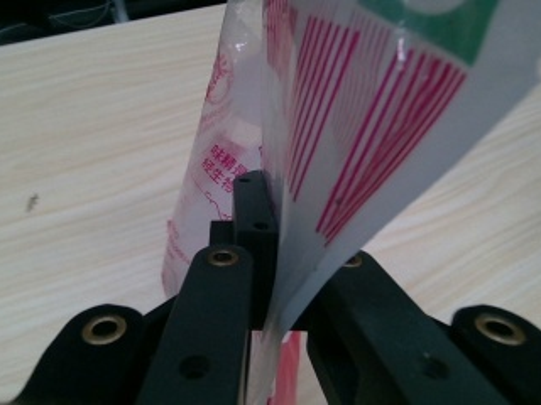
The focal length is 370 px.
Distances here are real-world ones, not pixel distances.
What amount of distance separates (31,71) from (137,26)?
0.124 meters

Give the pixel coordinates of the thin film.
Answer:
(354,127)

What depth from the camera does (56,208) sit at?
9.49 inches

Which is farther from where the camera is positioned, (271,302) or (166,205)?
(166,205)

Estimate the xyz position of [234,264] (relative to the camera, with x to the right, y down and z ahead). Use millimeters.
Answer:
(-8, 12, 74)

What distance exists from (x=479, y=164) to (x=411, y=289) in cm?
13.6

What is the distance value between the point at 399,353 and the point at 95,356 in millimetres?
44

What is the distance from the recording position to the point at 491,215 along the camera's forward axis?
0.901 ft

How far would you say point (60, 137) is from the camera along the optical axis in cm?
28.1

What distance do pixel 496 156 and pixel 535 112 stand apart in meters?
0.083

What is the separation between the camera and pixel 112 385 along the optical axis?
0.047 metres

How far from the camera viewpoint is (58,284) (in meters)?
0.210

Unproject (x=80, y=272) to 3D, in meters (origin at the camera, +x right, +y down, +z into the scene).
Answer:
(-0.117, 0.043, 0.216)

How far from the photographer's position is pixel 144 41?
1.222ft

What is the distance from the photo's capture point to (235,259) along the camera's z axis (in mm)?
76

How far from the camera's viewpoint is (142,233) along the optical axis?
9.30 inches

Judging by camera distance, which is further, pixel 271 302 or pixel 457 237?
pixel 457 237

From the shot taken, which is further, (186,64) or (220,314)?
(186,64)
